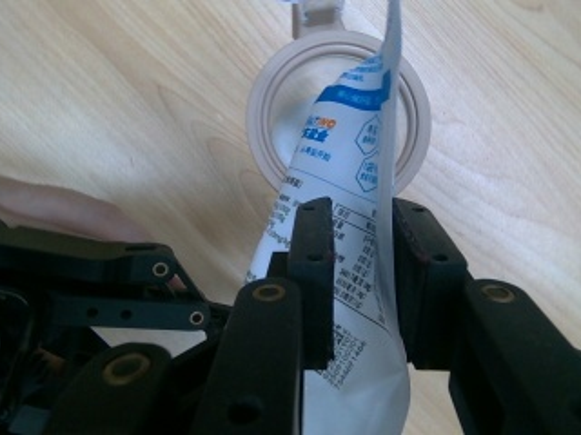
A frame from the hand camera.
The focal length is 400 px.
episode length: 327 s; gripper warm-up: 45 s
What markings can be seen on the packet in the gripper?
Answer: It has a blue band, a small orange and blue logo, blocks of small dark print and a square code.
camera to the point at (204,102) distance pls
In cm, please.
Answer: 25.9
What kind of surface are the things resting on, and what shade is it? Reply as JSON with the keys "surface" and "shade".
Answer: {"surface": "wood-grain tabletop", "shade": "light"}
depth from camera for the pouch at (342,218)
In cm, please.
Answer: 11.5
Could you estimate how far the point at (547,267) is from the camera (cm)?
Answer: 25.5
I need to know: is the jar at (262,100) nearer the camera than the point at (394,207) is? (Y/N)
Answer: N.
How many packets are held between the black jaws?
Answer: There is one packet between the jaws.
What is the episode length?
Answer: 327 s
